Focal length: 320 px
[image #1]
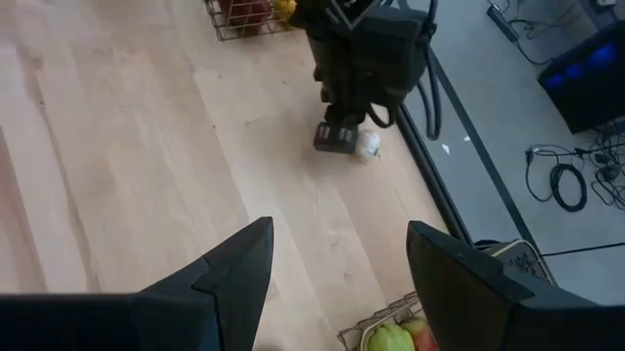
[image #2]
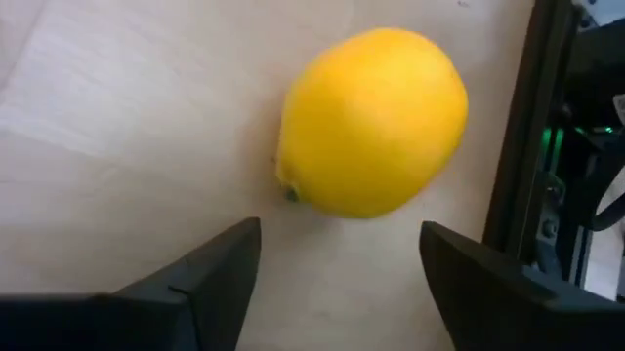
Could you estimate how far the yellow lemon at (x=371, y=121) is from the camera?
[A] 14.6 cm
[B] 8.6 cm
B
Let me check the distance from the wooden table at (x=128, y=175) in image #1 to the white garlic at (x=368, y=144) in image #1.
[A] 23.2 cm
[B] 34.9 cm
B
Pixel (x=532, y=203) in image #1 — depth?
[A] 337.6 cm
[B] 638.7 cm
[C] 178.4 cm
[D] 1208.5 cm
C
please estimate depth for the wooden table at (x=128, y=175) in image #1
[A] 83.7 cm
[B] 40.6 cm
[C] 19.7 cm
B
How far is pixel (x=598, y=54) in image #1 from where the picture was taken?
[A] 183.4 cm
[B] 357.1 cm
A
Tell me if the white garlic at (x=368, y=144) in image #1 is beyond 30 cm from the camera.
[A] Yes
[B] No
A
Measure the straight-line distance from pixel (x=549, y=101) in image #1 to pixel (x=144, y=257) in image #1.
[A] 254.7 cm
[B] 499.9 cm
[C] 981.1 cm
A
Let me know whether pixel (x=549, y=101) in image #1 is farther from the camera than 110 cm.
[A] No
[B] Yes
B
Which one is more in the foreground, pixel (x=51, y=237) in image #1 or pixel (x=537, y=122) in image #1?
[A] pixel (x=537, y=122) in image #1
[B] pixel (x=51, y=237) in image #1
B
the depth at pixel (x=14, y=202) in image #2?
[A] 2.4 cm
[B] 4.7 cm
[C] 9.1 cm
C
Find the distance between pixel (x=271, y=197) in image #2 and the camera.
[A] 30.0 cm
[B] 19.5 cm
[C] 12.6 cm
C
